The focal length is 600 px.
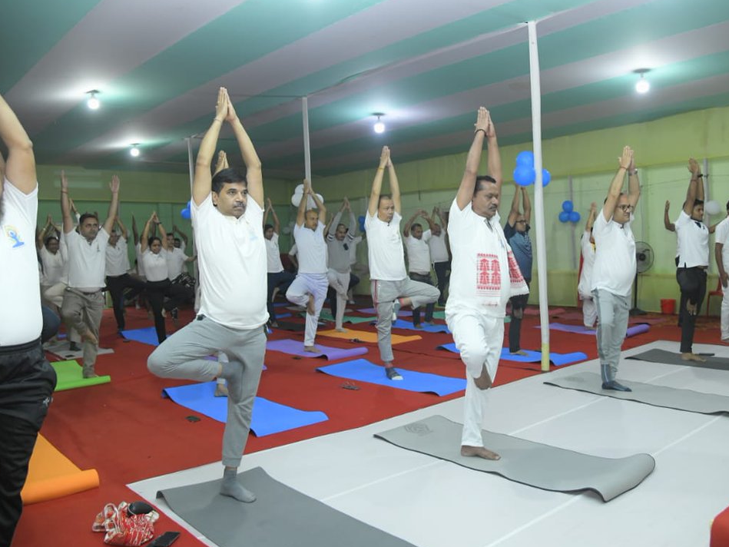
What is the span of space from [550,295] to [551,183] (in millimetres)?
2223

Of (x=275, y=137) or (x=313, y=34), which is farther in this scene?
(x=275, y=137)

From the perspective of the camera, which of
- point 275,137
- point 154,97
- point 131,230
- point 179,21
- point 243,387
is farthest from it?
point 131,230

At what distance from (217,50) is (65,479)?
15.5 feet

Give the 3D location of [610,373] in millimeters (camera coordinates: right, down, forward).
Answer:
(2124, 865, 5122)

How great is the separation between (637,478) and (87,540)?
2784 millimetres

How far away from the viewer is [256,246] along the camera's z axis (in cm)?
337

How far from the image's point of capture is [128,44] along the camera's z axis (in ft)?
20.9

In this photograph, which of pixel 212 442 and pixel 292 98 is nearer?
pixel 212 442

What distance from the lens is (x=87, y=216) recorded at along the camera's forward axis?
6.60 metres

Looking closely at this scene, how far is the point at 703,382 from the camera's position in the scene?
533cm

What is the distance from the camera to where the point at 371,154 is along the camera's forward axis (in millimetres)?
13610

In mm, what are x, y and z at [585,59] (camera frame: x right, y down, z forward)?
(2641, -2554, 7021)

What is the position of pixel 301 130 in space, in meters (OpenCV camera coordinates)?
(-1.13, -2.60, 10.99)

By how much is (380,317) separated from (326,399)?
1.08 m

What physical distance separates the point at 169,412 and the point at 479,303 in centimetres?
297

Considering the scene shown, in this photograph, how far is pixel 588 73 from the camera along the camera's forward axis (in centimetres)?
754

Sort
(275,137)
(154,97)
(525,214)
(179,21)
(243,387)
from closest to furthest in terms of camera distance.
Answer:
(243,387)
(179,21)
(525,214)
(154,97)
(275,137)

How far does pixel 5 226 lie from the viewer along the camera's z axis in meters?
2.42

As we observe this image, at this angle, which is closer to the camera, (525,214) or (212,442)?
(212,442)

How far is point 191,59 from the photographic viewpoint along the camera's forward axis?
6.91 m

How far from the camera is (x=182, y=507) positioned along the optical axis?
3.16 meters

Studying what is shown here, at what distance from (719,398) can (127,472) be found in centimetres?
431
